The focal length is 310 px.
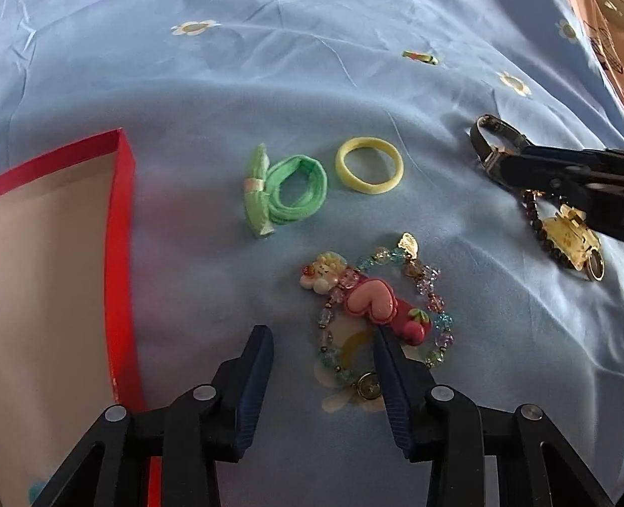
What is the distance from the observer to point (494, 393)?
0.111 metres

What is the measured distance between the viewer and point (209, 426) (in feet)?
0.225

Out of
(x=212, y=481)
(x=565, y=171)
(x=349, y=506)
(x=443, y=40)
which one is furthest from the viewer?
(x=443, y=40)

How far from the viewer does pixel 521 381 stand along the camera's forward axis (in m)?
0.113

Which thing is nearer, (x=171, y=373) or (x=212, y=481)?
(x=212, y=481)

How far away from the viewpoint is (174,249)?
0.136 meters

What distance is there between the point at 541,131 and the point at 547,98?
0.392 ft

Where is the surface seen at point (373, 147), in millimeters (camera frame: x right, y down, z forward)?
(35, -60, 166)

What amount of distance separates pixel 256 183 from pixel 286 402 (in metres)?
0.092

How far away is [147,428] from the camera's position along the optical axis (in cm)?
6.7

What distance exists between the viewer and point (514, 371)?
11.6 cm

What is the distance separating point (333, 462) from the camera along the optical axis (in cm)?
9.8

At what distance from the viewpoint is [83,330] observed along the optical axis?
11.1cm

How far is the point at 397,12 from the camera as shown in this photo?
0.276 meters

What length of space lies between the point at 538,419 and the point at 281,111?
0.623 ft

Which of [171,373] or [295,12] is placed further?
[295,12]

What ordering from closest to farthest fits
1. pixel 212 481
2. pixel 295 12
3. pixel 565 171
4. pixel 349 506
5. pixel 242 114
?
pixel 212 481
pixel 349 506
pixel 565 171
pixel 242 114
pixel 295 12

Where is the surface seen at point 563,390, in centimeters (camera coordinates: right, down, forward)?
(12.8, 7.0, 10.7)

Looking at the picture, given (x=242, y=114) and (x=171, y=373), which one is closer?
(x=171, y=373)

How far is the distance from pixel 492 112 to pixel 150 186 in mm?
246

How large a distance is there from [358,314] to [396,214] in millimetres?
57

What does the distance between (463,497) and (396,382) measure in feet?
0.147

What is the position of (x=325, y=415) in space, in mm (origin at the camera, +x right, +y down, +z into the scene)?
(5, 63, 109)
